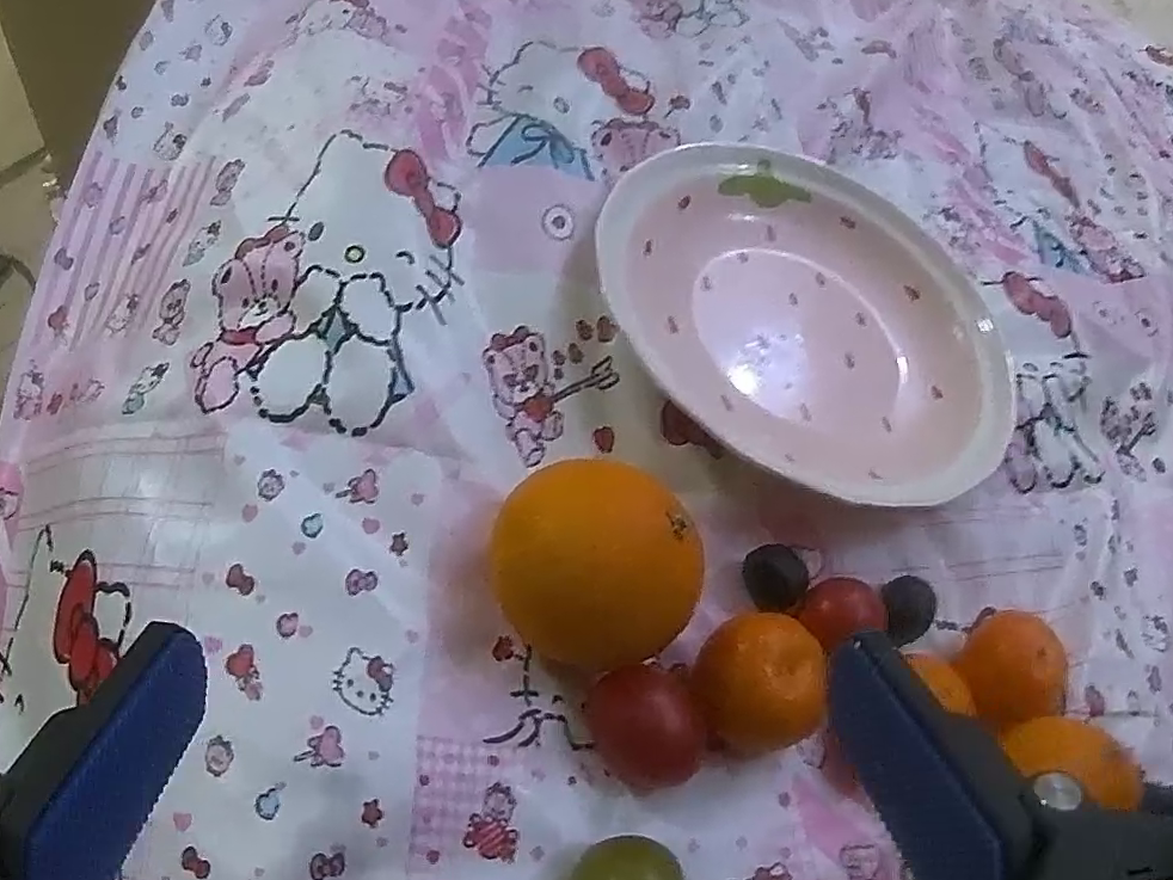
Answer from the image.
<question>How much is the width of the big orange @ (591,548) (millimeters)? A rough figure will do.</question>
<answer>59</answer>
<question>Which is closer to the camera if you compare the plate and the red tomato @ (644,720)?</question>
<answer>red tomato</answer>
